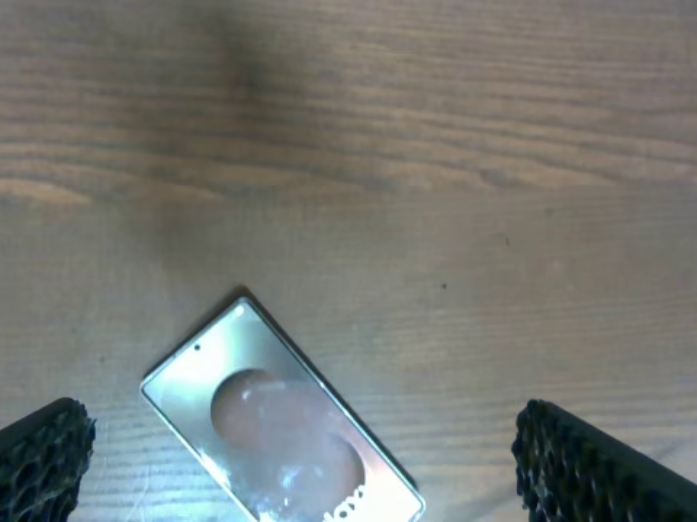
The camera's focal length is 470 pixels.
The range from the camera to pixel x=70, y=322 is 0.244 meters.
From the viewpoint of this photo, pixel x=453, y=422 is 0.294 meters away.
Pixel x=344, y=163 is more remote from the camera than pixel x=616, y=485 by 0.218 meters.
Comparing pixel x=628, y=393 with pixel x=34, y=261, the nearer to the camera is pixel x=34, y=261.
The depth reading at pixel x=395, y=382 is 0.287 meters.
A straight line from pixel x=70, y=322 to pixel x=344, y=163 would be 0.183 meters long.
